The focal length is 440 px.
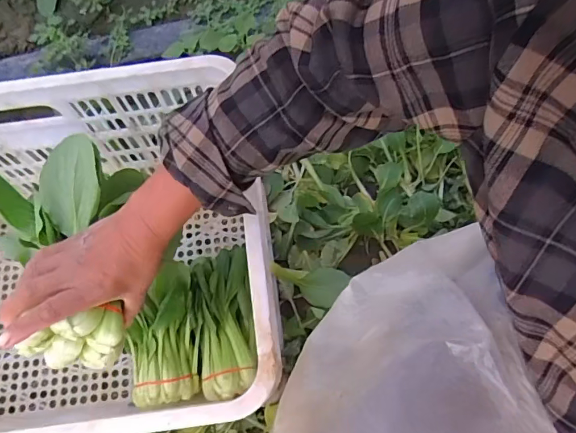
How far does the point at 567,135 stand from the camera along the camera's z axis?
0.223m

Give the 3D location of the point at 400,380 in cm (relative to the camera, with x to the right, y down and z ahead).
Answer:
(9.3, 13.5, 36.6)

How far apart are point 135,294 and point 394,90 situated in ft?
0.996

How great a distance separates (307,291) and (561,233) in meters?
0.522

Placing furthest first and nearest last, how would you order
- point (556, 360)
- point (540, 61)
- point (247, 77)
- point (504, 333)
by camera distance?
point (504, 333)
point (247, 77)
point (556, 360)
point (540, 61)

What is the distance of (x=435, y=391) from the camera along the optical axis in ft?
1.174

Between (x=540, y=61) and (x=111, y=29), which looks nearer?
(x=540, y=61)

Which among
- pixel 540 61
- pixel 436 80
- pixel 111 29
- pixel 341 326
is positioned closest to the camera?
pixel 540 61

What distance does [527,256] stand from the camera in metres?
0.266

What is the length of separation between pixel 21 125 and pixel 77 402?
16.82 inches

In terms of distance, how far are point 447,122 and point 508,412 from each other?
9.96 inches

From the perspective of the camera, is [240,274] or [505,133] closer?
[505,133]

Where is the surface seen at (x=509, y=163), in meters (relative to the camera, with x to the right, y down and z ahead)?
(0.120, -0.028, 0.239)

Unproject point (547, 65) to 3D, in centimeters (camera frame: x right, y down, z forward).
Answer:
(12.3, -7.1, 20.9)

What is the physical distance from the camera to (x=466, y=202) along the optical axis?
782mm

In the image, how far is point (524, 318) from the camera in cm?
29.1

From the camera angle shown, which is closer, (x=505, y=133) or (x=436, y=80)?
(x=505, y=133)

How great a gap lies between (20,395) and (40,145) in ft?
1.291

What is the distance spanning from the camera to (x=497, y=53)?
21.2 centimetres

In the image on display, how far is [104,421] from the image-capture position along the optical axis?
1.304 ft

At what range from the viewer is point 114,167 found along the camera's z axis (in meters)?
0.726

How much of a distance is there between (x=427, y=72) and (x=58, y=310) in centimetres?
34.6

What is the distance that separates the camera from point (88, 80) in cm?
54.4
